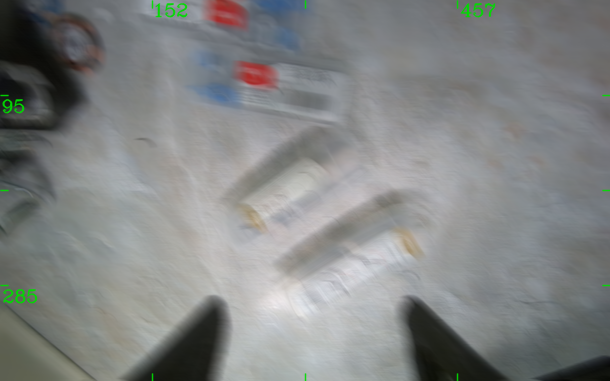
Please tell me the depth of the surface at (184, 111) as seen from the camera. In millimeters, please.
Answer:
182
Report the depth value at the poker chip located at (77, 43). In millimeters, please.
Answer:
178
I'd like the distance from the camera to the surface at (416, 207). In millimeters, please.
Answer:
174
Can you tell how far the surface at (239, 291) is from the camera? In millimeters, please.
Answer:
214
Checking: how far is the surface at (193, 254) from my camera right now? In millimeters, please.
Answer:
211
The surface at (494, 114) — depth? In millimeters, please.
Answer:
154
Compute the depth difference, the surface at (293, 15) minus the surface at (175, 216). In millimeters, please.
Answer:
-60
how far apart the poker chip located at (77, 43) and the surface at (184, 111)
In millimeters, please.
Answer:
102
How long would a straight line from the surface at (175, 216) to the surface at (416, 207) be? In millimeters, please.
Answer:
217
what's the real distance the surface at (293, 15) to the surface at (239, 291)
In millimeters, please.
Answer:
225
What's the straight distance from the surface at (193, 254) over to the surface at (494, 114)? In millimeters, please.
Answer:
277
